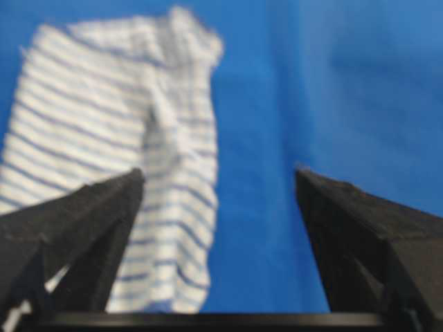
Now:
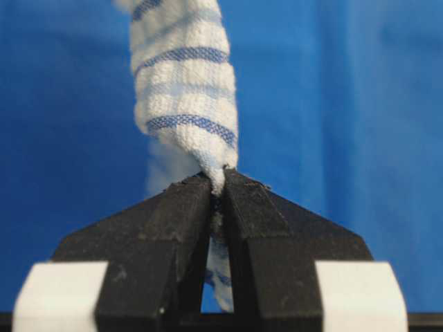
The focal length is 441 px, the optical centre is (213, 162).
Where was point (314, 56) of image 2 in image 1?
[271, 78]
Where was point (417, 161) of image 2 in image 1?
[374, 172]
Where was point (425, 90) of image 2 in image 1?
[377, 106]
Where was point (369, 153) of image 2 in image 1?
[328, 166]
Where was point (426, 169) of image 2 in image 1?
[384, 179]
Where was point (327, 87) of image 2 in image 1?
[285, 106]
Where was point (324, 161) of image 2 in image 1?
[286, 176]
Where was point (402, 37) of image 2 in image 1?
[352, 57]
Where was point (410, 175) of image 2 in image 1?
[368, 186]
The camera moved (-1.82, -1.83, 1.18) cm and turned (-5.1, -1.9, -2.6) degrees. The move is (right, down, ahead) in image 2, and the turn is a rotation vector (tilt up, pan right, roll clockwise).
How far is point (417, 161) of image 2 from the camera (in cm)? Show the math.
In image 1: (374, 172)
Lens distortion: small
With the camera's turn undone = (374, 172) rotated by (5.1, 1.9, 2.6) degrees = (391, 140)
Parallax in x = 391 - 417 = -26 px
Pixels from centre = 391 - 213 = 178 px
Depth = (focal length * move right - pixels from centre * move ahead) / parallax = (441 * (-1.82) - 178 * 1.18) / (-26) = (-802.62 - 210.04) / (-26) = -1012.66 / (-26) = 38.9 cm
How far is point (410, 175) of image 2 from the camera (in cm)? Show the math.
In image 1: (368, 186)
Lens distortion: small
With the camera's turn undone = (368, 186) rotated by (5.1, 1.9, 2.6) degrees = (384, 154)
Parallax in x = 384 - 410 = -26 px
Pixels from centre = 384 - 213 = 171 px
Depth = (focal length * move right - pixels from centre * move ahead) / parallax = (441 * (-1.82) - 171 * 1.18) / (-26) = (-802.62 - 201.78) / (-26) = -1004.4 / (-26) = 38.6 cm
